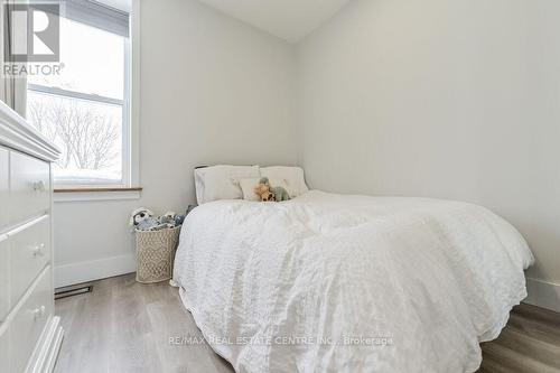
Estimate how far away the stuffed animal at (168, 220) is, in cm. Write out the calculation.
Opposite edges: (168, 211), (168, 228)
Actual size ≈ 14.0 cm
Apparent size = 228 - 211 = 17 px
Focal length ≈ 250 px
Distance = focal length × actual size / apparent size = 250 × 14.0 / 17 = 205.9 cm
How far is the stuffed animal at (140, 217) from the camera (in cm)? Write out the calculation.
Opposite edges: (129, 223), (152, 211)
Actual size ≈ 20.6 cm
Apparent size = √((152 - 129)² + (223 - 211)²) = 26 px
Distance = focal length × actual size / apparent size = 250 × 20.6 / 26 = 198.1 cm
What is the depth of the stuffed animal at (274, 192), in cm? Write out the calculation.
Opposite edges: (258, 180), (290, 198)
Actual size ≈ 30.9 cm
Apparent size = √((290 - 258)² + (198 - 180)²) = 37 px
Distance = focal length × actual size / apparent size = 250 × 30.9 / 37 = 208.8 cm
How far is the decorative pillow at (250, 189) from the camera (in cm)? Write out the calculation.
Opposite edges: (248, 177), (249, 200)
Actual size ≈ 19.6 cm
Apparent size = √((249 - 248)² + (200 - 177)²) = 23 px
Distance = focal length × actual size / apparent size = 250 × 19.6 / 23 = 213.0 cm
